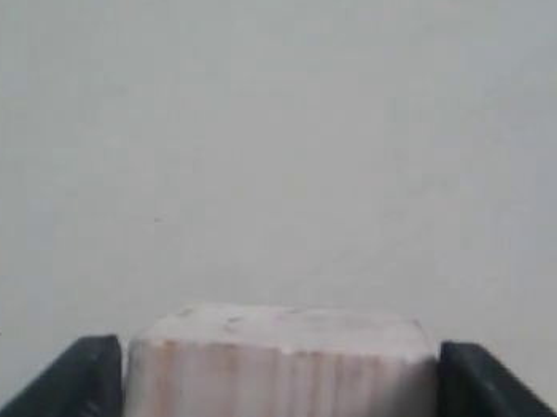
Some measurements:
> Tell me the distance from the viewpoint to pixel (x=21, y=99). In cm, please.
20.8cm
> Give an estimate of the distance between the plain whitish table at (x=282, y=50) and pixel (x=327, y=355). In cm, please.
10.0cm
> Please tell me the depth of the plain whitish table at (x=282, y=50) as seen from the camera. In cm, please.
19.4cm
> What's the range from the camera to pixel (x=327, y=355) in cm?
11.6cm
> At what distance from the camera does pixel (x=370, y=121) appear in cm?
19.0cm
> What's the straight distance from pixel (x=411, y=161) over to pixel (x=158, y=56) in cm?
7.0cm
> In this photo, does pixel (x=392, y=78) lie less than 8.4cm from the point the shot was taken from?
nope
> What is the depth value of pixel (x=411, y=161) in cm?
18.8cm
